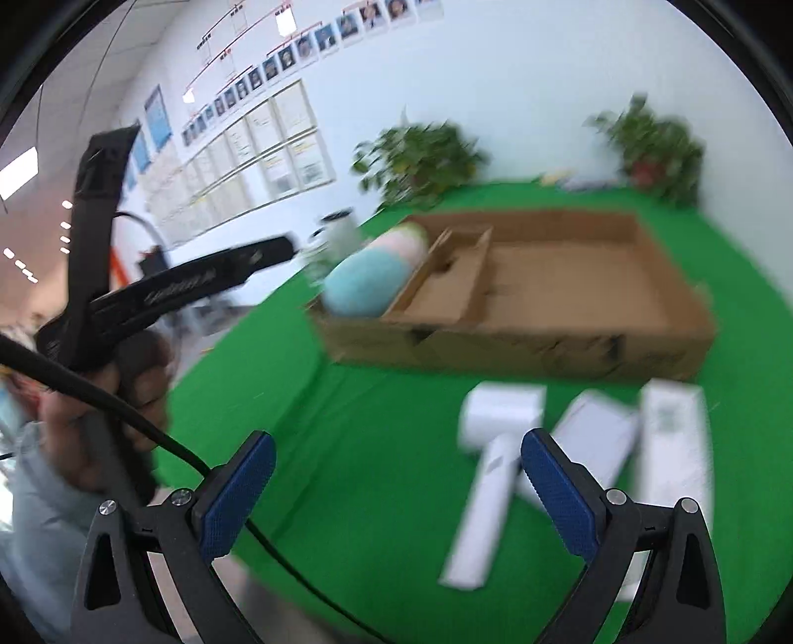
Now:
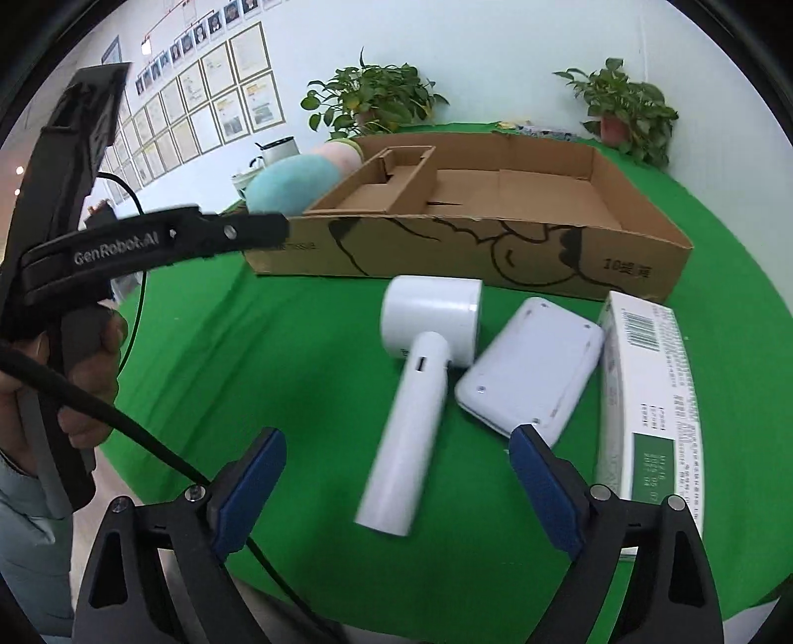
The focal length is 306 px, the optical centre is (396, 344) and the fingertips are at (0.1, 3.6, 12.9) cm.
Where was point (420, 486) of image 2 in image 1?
[492, 554]
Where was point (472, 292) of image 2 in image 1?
[535, 400]
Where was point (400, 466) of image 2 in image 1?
[477, 543]
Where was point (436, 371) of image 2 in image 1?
[506, 471]
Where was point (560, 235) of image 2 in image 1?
[602, 342]
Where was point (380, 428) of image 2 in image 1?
[459, 511]
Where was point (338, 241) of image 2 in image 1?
[415, 345]
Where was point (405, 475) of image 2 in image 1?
[480, 547]
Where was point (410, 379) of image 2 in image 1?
[486, 475]
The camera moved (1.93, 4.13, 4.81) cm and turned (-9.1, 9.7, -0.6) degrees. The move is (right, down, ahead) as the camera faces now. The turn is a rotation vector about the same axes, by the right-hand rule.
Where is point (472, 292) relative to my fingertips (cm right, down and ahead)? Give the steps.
Match in image 1: (535, 400)
Lens distortion: too large to triangulate
Depth by eye ≈ 17.2 cm
Right of the camera = (x − centre x) × depth ÷ focal length = (472 − 396) × 17.2 ÷ 306 = 4.3 cm
Down from the camera = (y − centre y) × depth ÷ focal length = (292 − 344) × 17.2 ÷ 306 = -2.9 cm
Offset = (right, down, depth) − fingertips = (4.3, -2.9, 17.2) − (0.1, 3.6, 12.9) = (4.2, -6.5, 4.3) cm
If I closed now, would that point be between the fingertips? no
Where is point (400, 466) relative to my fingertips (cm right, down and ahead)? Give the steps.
Match in image 1: (477, 543)
Lens distortion: too large to triangulate
Depth by eye ≈ 13.2 cm
Right of the camera ≈ 0.2 cm
Down from the camera ≈ 5.6 cm
Offset = (right, down, depth) − fingertips = (0.2, 5.6, 13.2) − (0.1, 3.6, 12.9) = (0.1, 2.0, 0.3) cm
If I closed now, would that point be between the fingertips? no
